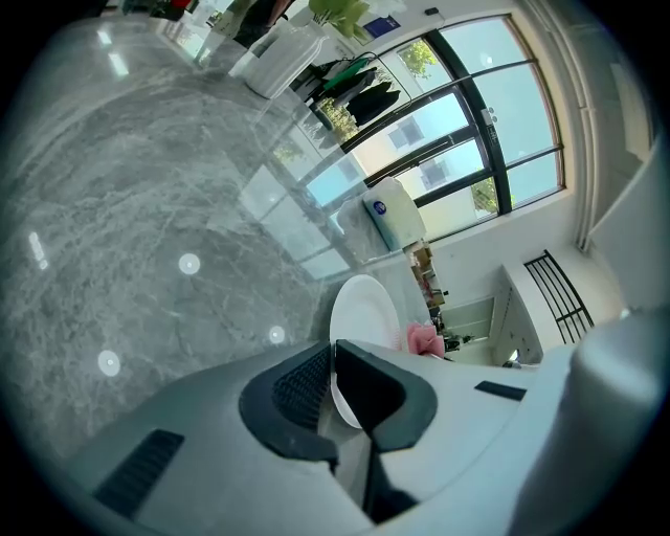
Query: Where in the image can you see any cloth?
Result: 423,338
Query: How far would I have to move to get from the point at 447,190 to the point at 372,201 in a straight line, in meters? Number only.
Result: 3.282
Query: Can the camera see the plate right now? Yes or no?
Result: Yes
